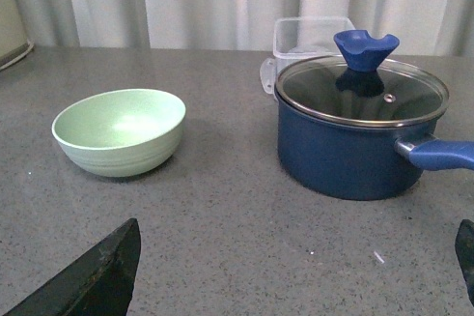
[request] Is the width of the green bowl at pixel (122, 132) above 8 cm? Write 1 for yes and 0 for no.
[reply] 1
